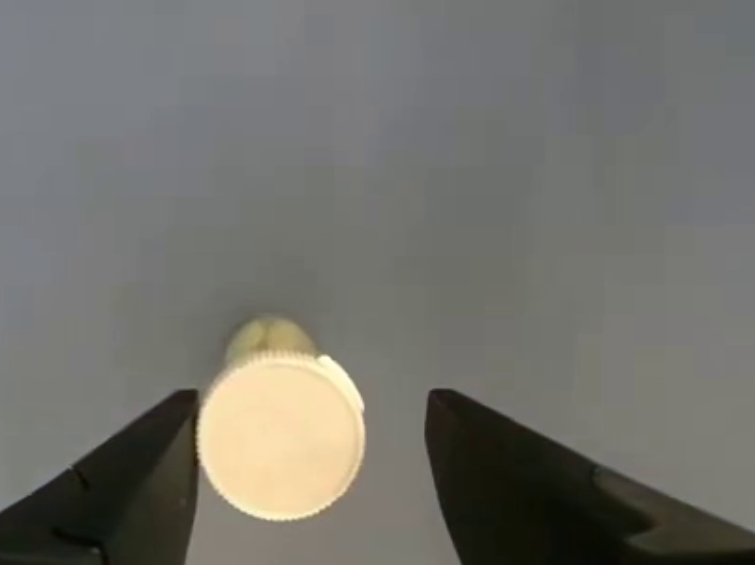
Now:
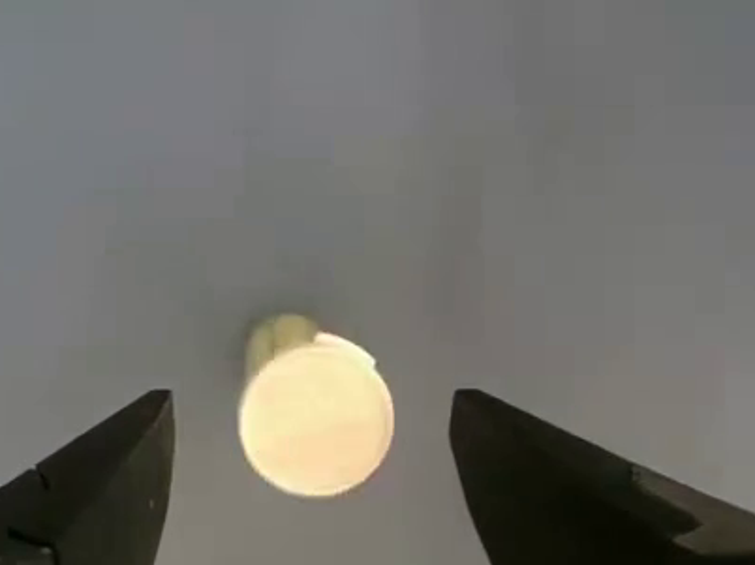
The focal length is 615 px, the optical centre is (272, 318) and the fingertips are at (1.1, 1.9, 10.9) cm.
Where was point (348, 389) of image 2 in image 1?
[315, 402]
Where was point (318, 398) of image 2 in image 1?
[283, 413]
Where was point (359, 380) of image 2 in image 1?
[327, 392]
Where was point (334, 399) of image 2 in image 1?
[301, 413]
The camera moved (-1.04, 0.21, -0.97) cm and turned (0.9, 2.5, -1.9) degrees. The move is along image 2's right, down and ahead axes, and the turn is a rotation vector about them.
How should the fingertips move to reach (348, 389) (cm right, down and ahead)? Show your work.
In image 1: (315, 402)
Lens distortion: small
Corrected for the turn = (315, 402) rotated by (-0.9, -2.5, 1.9) degrees = (285, 413)
Disparity in x = 285 - 348 = -63 px
Pixels from centre = 285 - 272 = 13 px
Depth = (focal length × move right - pixels from centre × move ahead) / disparity = (615 × (-1.04) - 13 × (-0.97)) / (-63) = (-639.6 - (-12.61)) / (-63) = -626.99 / (-63) = 10.0 cm
Right of the camera = (x - centre x) × depth / focal length = (348 - 272) × 10.0 / 615 = 1.2 cm
Down from the camera = (y - centre y) × depth / focal length = (389 - 318) × 10.0 / 615 = 1.2 cm
From the fingertips = (right, down, depth) - fingertips = (1.2, 1.2, 10.0) - (1.1, 1.9, 10.9) = (0.1, -0.7, -0.9) cm
Between the fingers? maybe
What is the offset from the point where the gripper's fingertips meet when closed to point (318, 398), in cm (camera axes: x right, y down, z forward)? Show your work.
In image 1: (283, 413)
Lens distortion: small
Corrected for the turn = (283, 413) rotated by (-0.9, -2.5, 1.9) degrees = (253, 423)
Disparity in x = 253 - 318 = -65 px
Pixels from centre = 253 - 272 = -19 px
Depth = (focal length × move right - pixels from centre × move ahead) / disparity = (615 × (-1.04) - (-19) × (-0.97)) / (-65) = (-639.6 - 18.43) / (-65) = -658.03 / (-65) = 10.1 cm
Right of the camera = (x - centre x) × depth / focal length = (318 - 272) × 10.1 / 615 = 0.8 cm
Down from the camera = (y - centre y) × depth / focal length = (398 - 318) × 10.1 / 615 = 1.3 cm
From the fingertips = (right, down, depth) - fingertips = (0.8, 1.3, 10.1) - (1.1, 1.9, 10.9) = (-0.3, -0.6, -0.8) cm
Between the fingers? yes
